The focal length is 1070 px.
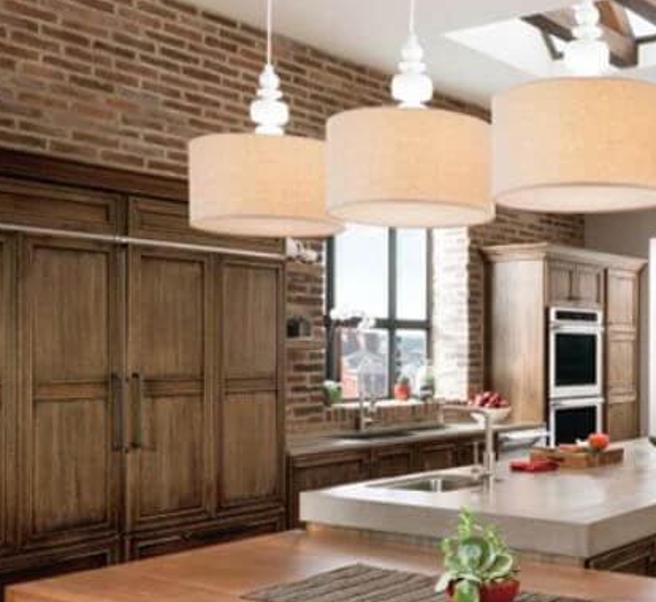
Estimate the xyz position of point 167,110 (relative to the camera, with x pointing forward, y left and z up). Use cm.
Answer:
(567, 84, 100)

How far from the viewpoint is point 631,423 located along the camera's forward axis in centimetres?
919

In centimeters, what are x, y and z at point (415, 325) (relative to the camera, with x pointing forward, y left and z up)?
(792, -65, -18)

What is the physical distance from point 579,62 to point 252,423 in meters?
3.14

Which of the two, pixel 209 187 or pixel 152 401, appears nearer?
pixel 209 187

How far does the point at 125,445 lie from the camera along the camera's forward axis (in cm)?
459

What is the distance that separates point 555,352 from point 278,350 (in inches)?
127

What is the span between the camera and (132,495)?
4.60 meters

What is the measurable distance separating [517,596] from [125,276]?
2.49 meters

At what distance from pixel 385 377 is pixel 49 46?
3.54 metres

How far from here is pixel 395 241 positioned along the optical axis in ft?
25.6

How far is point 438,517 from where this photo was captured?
3470mm

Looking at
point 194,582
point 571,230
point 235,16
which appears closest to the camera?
point 194,582

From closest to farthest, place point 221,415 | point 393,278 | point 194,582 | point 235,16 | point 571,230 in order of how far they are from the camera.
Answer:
point 194,582, point 221,415, point 235,16, point 393,278, point 571,230

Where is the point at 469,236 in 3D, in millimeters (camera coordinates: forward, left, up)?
(8023, -1061, 476)

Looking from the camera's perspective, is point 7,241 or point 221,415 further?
point 221,415

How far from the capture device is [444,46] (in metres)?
6.71

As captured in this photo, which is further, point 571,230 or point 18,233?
point 571,230

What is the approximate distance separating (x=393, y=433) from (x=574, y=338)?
2214mm

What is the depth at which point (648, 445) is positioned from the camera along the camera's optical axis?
5.84 metres

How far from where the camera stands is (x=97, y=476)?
447 cm

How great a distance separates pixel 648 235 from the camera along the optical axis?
938 cm

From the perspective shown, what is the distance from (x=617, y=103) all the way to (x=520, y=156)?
226mm
